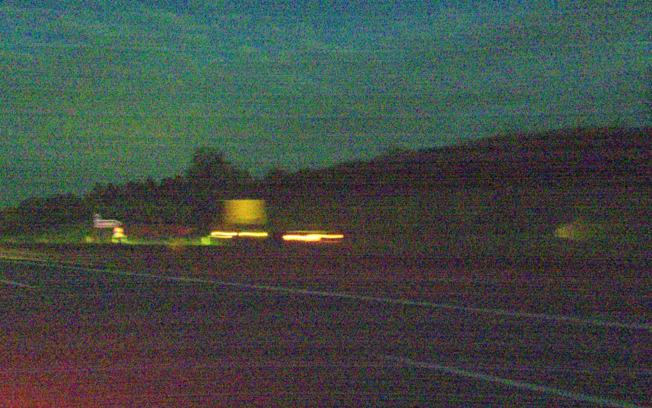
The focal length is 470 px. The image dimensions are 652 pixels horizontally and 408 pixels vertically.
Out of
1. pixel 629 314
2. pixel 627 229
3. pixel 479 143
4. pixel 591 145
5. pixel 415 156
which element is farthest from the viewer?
pixel 415 156

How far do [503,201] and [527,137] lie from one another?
8.46m

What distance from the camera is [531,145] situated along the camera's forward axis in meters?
39.5

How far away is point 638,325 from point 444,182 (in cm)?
3752

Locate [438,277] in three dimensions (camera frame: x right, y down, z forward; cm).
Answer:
(247, 158, 1025)

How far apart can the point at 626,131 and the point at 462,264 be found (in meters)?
34.0

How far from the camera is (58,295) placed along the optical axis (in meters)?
11.5

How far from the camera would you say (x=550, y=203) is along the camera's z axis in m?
33.5

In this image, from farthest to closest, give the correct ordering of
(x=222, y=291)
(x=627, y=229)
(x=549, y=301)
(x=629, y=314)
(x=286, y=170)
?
(x=286, y=170), (x=627, y=229), (x=222, y=291), (x=549, y=301), (x=629, y=314)

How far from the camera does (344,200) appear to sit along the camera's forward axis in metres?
49.7

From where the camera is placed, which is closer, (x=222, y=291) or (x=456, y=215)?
(x=222, y=291)

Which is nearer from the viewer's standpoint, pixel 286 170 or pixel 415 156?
pixel 415 156

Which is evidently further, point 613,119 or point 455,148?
point 455,148

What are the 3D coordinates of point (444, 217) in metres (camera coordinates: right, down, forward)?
(9.58, 1.08, 37.68)

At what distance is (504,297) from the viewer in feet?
30.0

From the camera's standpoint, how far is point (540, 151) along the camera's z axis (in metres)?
37.9

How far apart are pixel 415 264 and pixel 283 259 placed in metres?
4.31

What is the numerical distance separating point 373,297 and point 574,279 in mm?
3930

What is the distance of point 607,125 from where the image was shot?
125ft

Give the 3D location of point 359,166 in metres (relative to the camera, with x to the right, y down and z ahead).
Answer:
(4.00, -4.35, 56.57)

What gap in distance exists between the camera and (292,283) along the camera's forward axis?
12913 mm

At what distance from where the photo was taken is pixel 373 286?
11134 mm

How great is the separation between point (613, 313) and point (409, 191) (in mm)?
36902
